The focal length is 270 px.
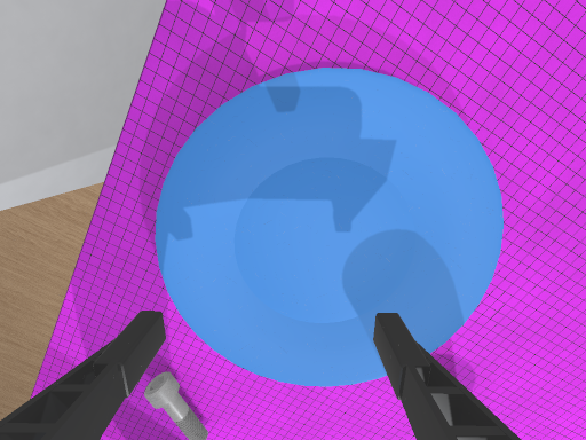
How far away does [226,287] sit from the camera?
0.211 m

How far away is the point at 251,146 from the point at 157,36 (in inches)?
3.39

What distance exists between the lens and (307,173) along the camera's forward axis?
0.609 feet

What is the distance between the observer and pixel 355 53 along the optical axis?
16.5cm

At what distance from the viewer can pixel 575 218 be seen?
0.197 m

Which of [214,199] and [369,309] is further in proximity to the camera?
[369,309]

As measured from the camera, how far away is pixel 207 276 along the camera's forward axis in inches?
8.05

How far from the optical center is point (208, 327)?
21.1 centimetres

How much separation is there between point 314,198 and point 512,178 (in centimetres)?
14.0

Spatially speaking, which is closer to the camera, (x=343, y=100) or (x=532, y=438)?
(x=343, y=100)

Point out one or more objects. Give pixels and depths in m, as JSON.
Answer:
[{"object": "plate", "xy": [327, 224], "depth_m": 0.197}, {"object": "bolt", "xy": [174, 406], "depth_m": 0.241}]

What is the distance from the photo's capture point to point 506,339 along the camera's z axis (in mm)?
234

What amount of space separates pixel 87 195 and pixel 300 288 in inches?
39.12

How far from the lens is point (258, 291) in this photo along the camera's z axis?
21.7 centimetres

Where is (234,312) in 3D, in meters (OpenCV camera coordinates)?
(-0.047, 0.074, 0.216)

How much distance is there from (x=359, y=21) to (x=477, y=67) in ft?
0.258

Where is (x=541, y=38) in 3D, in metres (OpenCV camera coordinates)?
(0.150, -0.109, 0.161)
